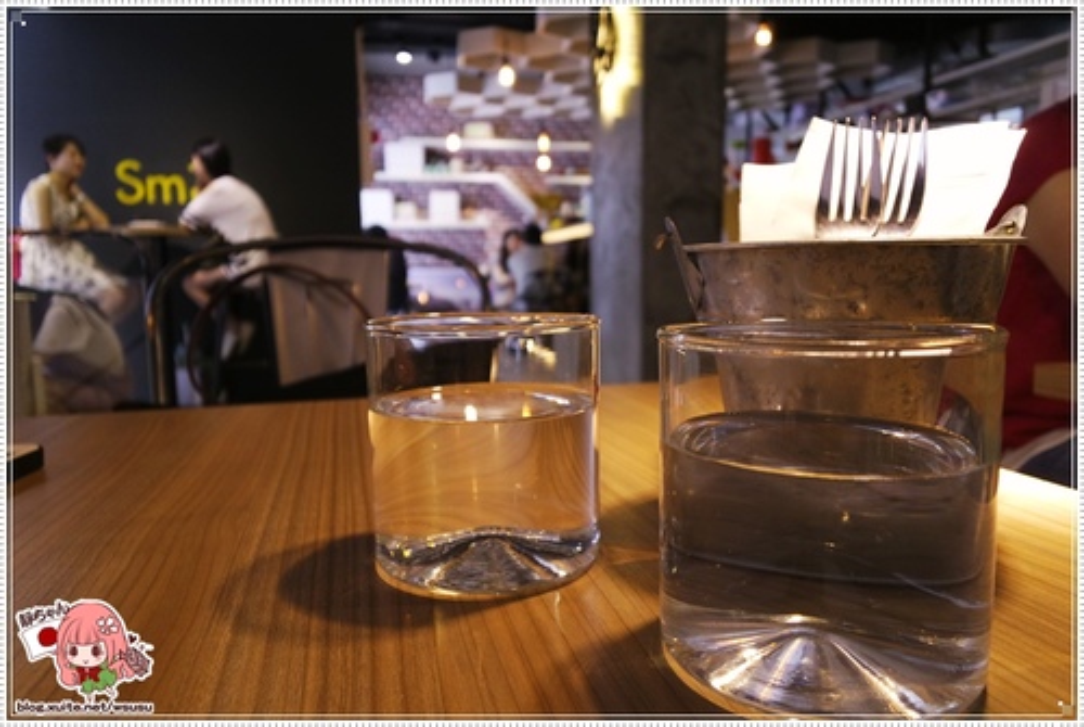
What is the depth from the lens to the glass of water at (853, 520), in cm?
19.6
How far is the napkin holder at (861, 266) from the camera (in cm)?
34.7
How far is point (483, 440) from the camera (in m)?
0.23
